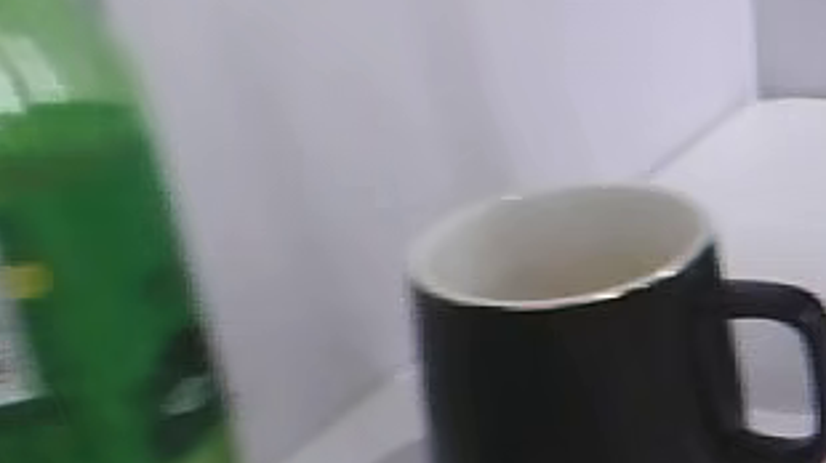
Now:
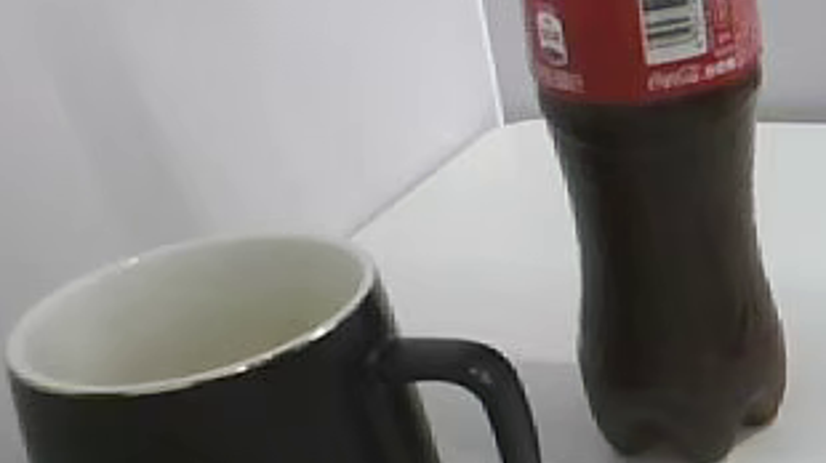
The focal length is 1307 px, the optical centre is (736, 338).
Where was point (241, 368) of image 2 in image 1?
[603, 296]
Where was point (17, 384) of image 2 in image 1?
[415, 292]
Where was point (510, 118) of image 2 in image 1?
[767, 94]
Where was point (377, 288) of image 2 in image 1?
[715, 236]
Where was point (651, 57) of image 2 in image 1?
out of view
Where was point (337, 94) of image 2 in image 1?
[627, 59]
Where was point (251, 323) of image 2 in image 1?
[587, 259]
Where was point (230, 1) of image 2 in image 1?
out of view
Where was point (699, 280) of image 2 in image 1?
out of view
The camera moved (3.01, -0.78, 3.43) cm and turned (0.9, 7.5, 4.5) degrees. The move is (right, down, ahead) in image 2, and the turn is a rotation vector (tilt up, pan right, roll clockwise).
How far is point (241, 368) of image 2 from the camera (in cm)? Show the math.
Match in image 1: (603, 296)
Lens distortion: small
With the camera's turn undone = (603, 296) rotated by (-0.9, -7.5, -4.5) degrees = (425, 333)
Parallax in x = 425 - 241 = 184 px
Pixels from centre = 425 - 736 = -311 px
Depth = (focal length · move right - pixels from centre · move ahead) / parallax = (1307 · 3.01 - (-311) · 3.43) / 184 = (3934.07 - (-1066.73)) / 184 = 5000.8 / 184 = 27.2 cm
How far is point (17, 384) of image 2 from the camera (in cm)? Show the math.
Match in image 1: (415, 292)
Lens distortion: too large to triangulate
Depth by eye ≈ 27.9 cm
